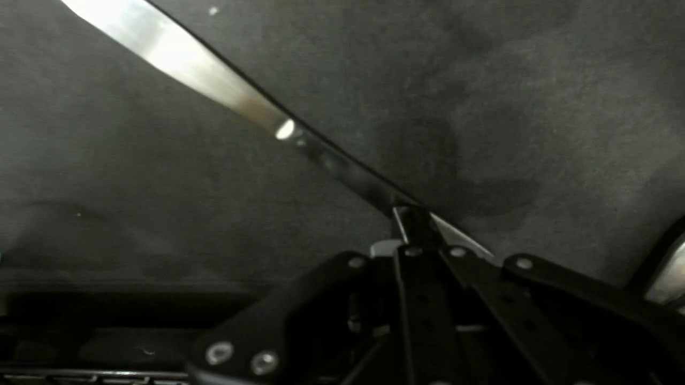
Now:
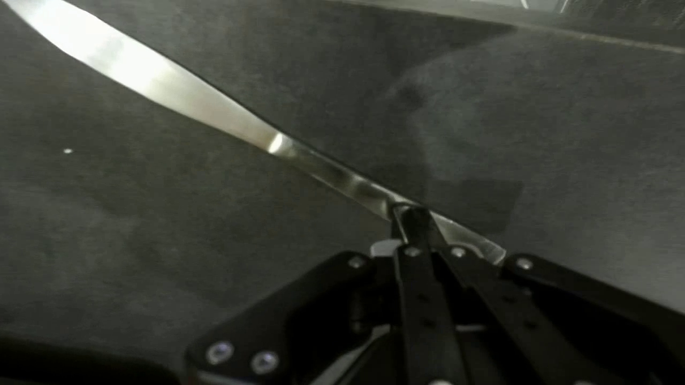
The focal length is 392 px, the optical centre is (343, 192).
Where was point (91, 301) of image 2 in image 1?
[263, 227]
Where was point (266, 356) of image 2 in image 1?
on the gripper
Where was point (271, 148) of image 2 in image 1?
moved
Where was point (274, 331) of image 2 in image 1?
on the gripper
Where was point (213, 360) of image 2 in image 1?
on the gripper
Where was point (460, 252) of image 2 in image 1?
on the gripper
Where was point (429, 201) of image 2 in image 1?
moved
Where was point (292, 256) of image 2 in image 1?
[515, 99]
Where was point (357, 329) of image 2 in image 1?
on the gripper
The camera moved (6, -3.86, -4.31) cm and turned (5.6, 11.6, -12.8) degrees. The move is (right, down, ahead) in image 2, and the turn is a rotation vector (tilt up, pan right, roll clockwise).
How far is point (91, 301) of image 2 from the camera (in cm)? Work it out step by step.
Match in image 1: (263, 227)
Lens distortion: small
Corrected for the turn = (263, 227) rotated by (-5.6, -11.6, 12.8) degrees = (164, 240)
Parallax in x = 164 - 91 = 73 px
Pixels from centre = 164 - 343 = -179 px
Depth = (focal length * move right - pixels from centre * move ahead) / parallax = (392 * 6 - (-179) * (-4.31)) / 73 = (2352 - 771.49) / 73 = 1580.51 / 73 = 21.7 cm
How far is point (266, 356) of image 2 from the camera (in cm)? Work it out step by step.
Match in image 1: it moves with the camera, so can't triangulate
Estimated depth ≈ 8.5 cm
